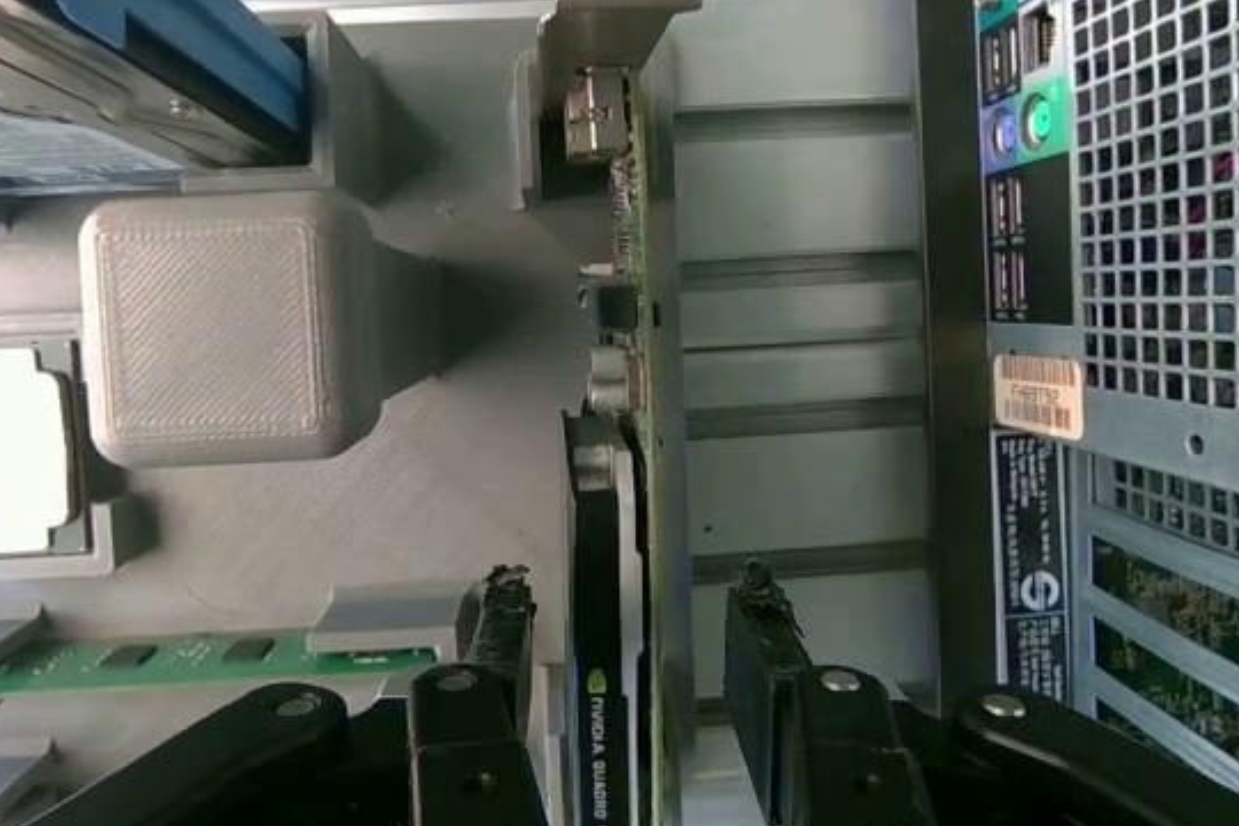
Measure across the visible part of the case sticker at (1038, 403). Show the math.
Real size ≈ 1.8 cm
Edges: (1038, 356), (1038, 434)
Apparent size = 434 - 356 = 78 px
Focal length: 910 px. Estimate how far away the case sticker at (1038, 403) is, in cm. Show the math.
Depth = focal length * real size / apparent size = 910 * 1.8 / 78 = 21.0 cm
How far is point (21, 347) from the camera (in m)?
0.217
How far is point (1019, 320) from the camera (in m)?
0.211
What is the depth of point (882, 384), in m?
0.244
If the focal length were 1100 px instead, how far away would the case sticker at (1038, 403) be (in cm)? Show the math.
Depth = focal length * real size / apparent size = 1100 * 1.8 / 78 = 25.4 cm
